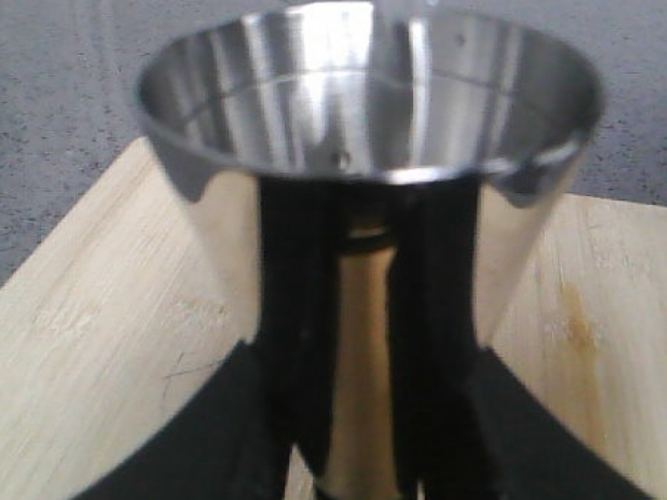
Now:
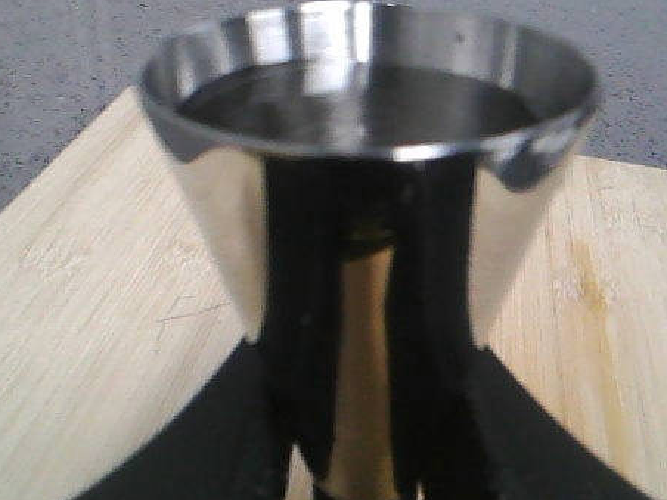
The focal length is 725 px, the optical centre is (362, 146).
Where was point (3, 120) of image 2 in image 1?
[16, 176]
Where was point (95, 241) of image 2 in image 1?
[103, 298]
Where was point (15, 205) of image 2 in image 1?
[28, 265]
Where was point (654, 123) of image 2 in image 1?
[646, 155]
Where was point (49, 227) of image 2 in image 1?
[60, 286]
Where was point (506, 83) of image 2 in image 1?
moved
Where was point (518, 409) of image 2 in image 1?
on the gripper
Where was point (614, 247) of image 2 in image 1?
[603, 287]
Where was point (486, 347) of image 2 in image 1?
on the gripper
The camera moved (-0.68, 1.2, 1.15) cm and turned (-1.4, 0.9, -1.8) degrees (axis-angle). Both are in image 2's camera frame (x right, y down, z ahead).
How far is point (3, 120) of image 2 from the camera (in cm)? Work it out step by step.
Match in image 1: (16, 176)
Lens distortion: small
Corrected for the turn = (16, 176) rotated by (1.4, -0.9, 1.8) degrees = (2, 147)
Shift in y = 147 − 120 = 27 px
Pixels from centre = 147 − 146 = 1 px
Depth = (focal length × move down − pixels from centre × move ahead) ÷ shift = (725 × 1.2 − 1 × 1.15) ÷ 27 = (870 − 1.15) ÷ 27 = 868.85 ÷ 27 = 32.2 cm
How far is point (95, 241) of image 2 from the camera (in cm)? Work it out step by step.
Match in image 1: (103, 298)
Lens distortion: small
Corrected for the turn = (103, 298) rotated by (1.4, -0.9, 1.8) degrees = (87, 272)
Shift in y = 272 − 241 = 31 px
Pixels from centre = 272 − 146 = 126 px
Depth = (focal length × move down − pixels from centre × move ahead) ÷ shift = (725 × 1.2 − 126 × 1.15) ÷ 31 = (870 − 144.9) ÷ 31 = 725.1 ÷ 31 = 23.4 cm
